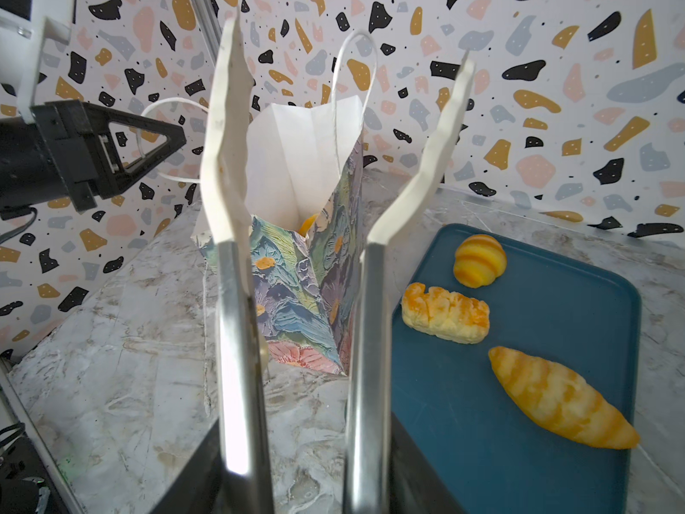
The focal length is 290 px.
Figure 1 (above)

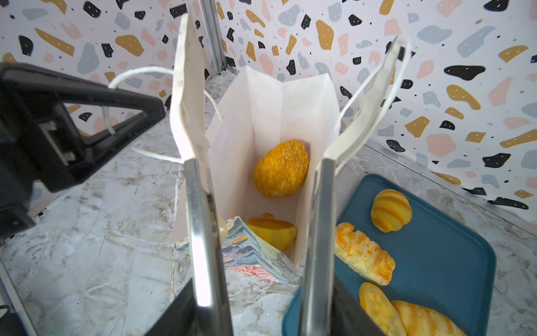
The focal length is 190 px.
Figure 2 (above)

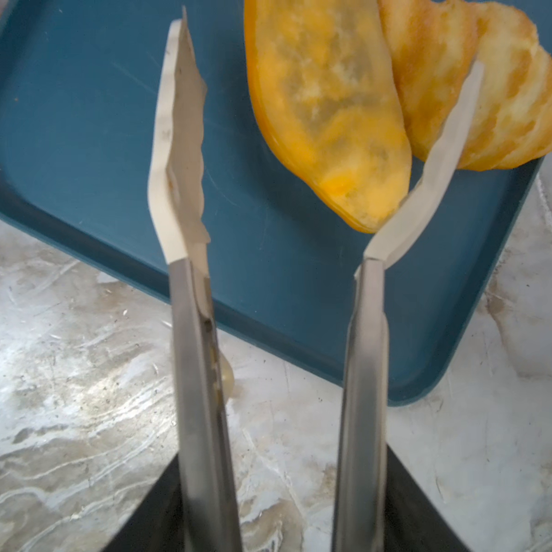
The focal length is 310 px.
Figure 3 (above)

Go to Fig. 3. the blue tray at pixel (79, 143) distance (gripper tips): 0.16 metres
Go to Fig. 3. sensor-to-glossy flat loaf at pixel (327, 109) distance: 0.13 metres
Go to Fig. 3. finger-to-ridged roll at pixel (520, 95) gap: 0.17 metres
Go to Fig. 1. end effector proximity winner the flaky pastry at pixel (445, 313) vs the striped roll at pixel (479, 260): the flaky pastry
